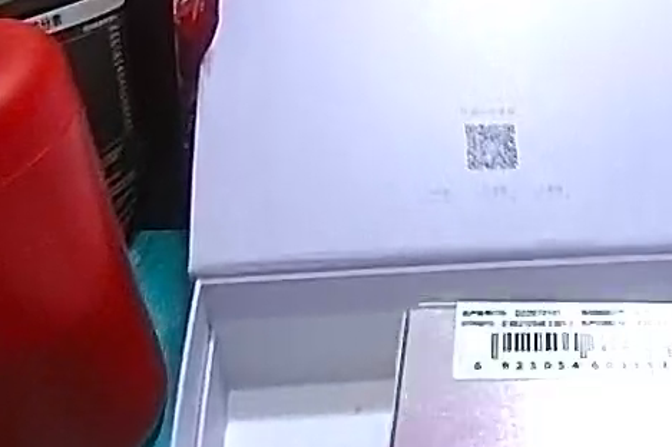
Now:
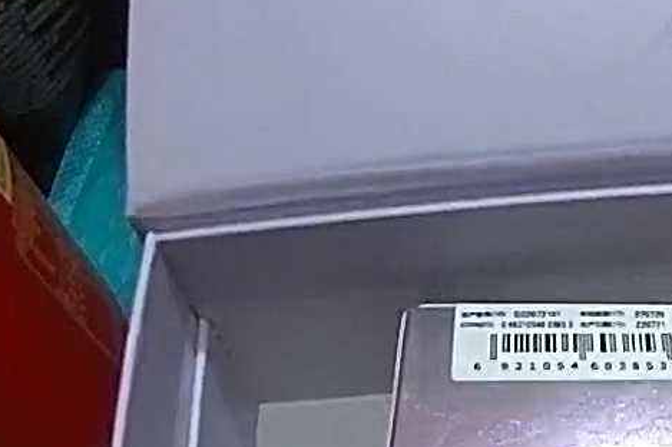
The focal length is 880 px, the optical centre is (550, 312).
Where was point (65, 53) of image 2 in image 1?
[125, 213]
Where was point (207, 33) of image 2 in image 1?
[228, 198]
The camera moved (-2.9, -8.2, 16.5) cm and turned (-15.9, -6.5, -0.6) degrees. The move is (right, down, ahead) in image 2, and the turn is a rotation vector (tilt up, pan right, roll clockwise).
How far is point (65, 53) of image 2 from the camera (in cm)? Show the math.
Match in image 1: (125, 213)
Lens distortion: too large to triangulate
Estimated depth ~ 18.7 cm
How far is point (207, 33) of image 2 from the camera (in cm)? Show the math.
Match in image 1: (228, 198)
Lens distortion: too large to triangulate
Estimated depth ~ 12.3 cm
